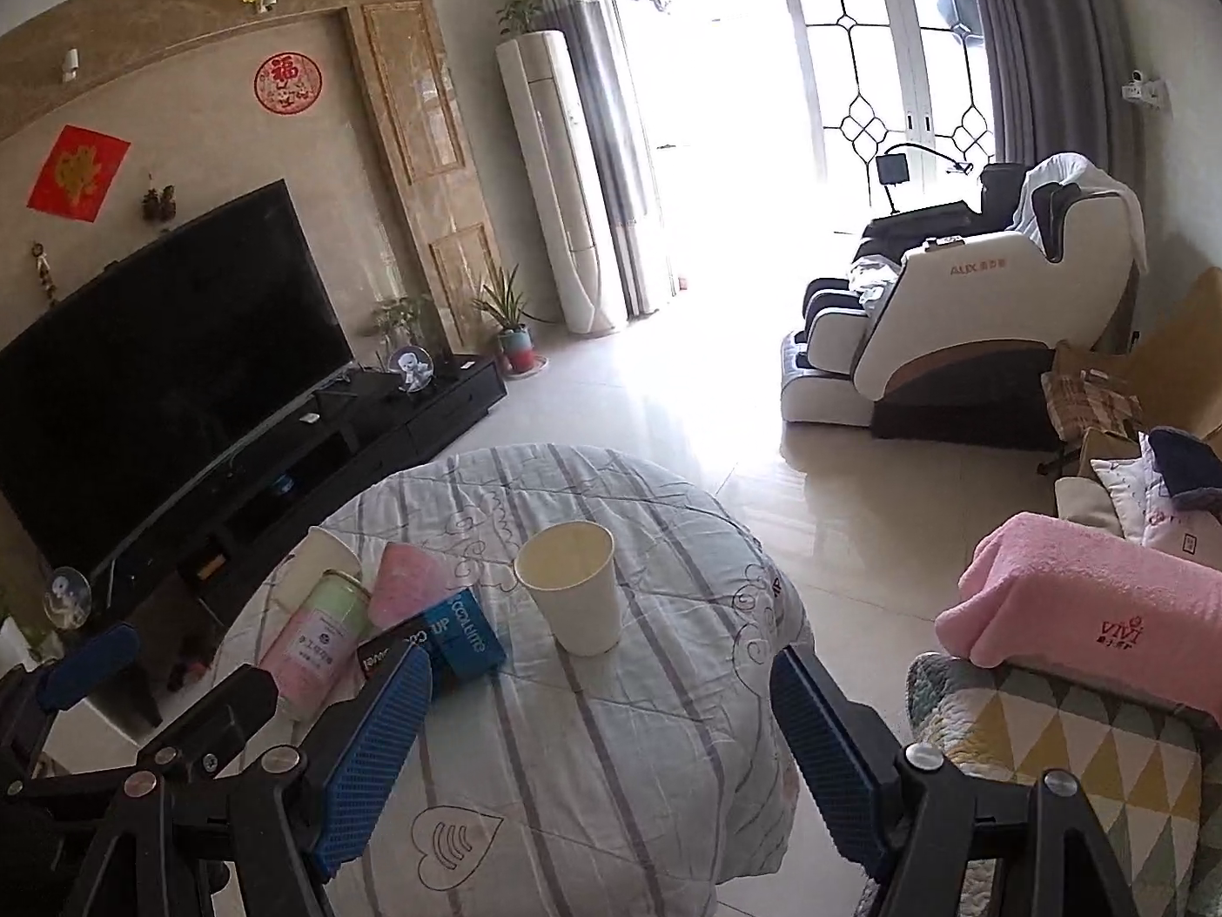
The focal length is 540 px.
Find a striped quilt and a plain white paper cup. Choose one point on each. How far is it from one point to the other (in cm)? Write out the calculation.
Striped quilt: pixel (571, 809), depth ~ 31.4 cm
Plain white paper cup: pixel (580, 589), depth ~ 35.7 cm
Gap across the image ~ 14.3 cm
Depth gap = 35.7 - 31.4 = 4.3 cm
Distance = sqrt(gap across the image**2 + depth gap**2) = sqrt(14.3**2 + 4.3**2) = 14.9 cm
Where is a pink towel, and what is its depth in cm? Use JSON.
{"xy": [1050, 574], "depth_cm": 50.1}
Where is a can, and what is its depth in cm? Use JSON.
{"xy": [314, 644], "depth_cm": 40.3}
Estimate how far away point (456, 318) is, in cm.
242.0
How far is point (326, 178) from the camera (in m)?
1.712
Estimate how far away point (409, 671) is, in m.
0.107
